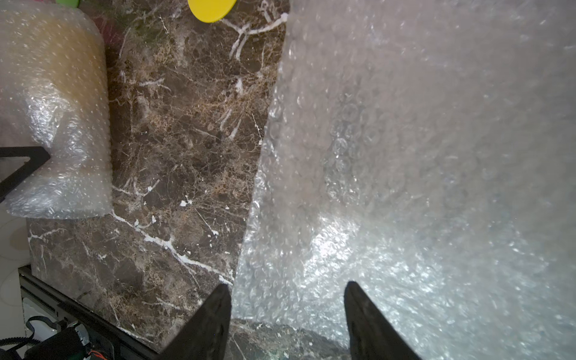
<question>Is my end effector aligned on the flat sheets near 405,156 inside 5 centimeters?</question>
<answer>nope</answer>
<question>Along the tool's pointing axis, how far past the tip is the flat sheets near 405,156 in centimeters? A rough figure will do. Just the number.</question>
<answer>8</answer>
